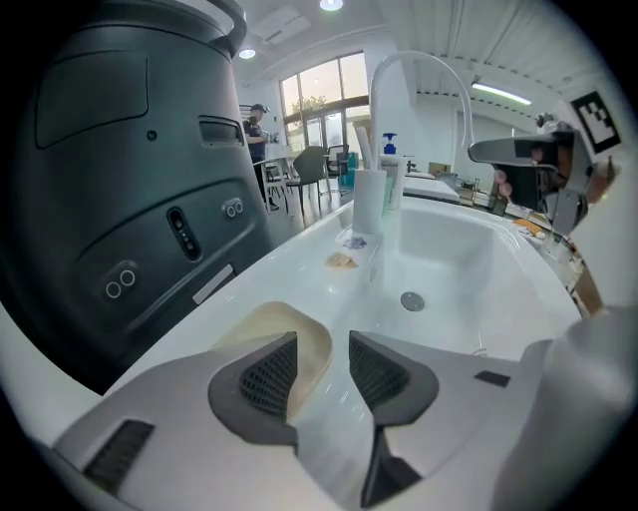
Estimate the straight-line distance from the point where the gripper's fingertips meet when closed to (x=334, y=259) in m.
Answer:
0.12

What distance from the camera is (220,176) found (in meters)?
0.23

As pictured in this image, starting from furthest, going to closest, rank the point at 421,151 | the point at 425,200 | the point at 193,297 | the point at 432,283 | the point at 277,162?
the point at 421,151 → the point at 277,162 → the point at 425,200 → the point at 432,283 → the point at 193,297

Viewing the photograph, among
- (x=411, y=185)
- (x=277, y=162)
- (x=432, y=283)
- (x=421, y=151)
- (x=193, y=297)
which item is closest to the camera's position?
(x=193, y=297)

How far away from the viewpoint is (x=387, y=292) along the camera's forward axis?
0.35 meters

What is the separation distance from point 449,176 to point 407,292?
4357 millimetres

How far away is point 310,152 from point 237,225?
5.185ft

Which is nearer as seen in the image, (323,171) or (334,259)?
(334,259)

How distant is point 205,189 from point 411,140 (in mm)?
4831

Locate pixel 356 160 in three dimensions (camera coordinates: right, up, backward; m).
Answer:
(0.860, 2.306, -3.158)

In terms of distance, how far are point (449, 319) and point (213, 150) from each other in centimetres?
59.1

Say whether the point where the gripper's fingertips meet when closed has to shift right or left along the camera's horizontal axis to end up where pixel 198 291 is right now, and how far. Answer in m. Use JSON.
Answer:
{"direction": "left", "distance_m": 0.207}

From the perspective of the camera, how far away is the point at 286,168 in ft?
5.72

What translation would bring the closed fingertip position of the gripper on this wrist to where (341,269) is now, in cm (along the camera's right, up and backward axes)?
(2.1, 3.6, -9.4)

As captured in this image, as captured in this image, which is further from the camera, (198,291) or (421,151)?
(421,151)

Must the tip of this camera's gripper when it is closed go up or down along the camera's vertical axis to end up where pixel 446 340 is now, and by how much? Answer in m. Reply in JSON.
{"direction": "down", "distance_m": 0.121}

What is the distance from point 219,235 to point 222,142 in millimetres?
182

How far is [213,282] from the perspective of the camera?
235 millimetres

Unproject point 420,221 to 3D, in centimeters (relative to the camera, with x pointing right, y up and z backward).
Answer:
(28.5, 10.4, -37.7)

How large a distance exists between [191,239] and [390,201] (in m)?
0.44

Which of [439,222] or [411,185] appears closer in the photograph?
[439,222]

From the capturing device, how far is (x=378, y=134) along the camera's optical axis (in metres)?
0.20

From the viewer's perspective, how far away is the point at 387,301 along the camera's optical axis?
0.33m

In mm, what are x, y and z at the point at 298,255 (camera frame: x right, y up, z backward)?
(-30, 3, -206)

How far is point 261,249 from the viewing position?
0.36 meters

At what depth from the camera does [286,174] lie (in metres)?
1.79

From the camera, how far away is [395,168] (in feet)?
1.03
